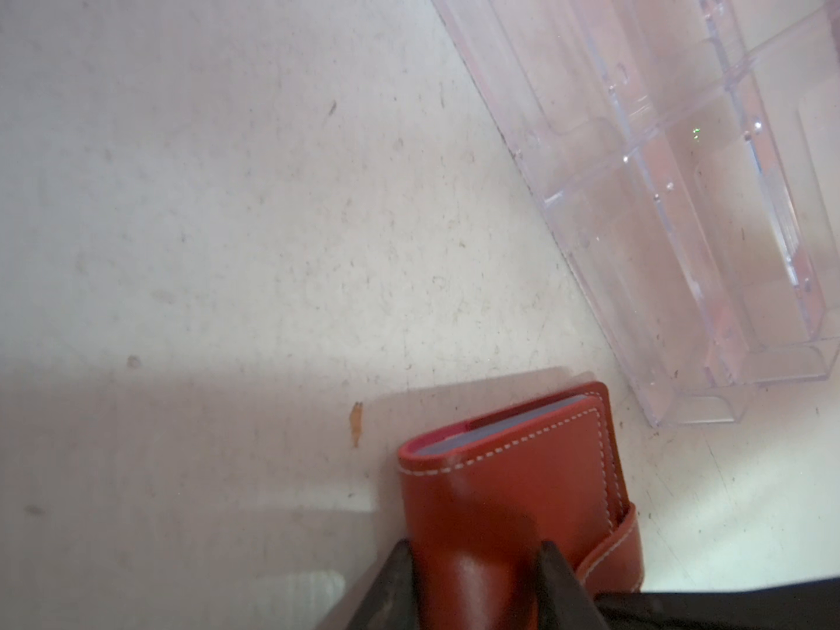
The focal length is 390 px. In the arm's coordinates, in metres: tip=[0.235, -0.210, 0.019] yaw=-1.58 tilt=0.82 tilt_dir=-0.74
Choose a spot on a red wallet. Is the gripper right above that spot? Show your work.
Red wallet: at (511, 473)
Where the gripper would land: (472, 570)
Gap right in the image: about 0.006 m
Gap up in the image: about 0.021 m
Image right, in the arm's axes = (cos(yaw), sin(yaw)) = (cos(-1.58), sin(-1.58)) = (-0.009, -1.000)
Image up, in the arm's axes = (-sin(yaw), cos(yaw)) = (1.000, -0.009)
Move = gap right * image right + gap up * image up = 0.006 * (-0.009, -1.000) + 0.021 * (1.000, -0.009) = (0.021, -0.006) m
Goal = tip + move = (0.235, -0.210) + (0.021, -0.006) = (0.256, -0.216) m
Length of the move = sqrt(0.021^2 + (-0.006)^2) = 0.022 m
Lined up (within 0.02 m)? 0.022 >= 0.02, so no
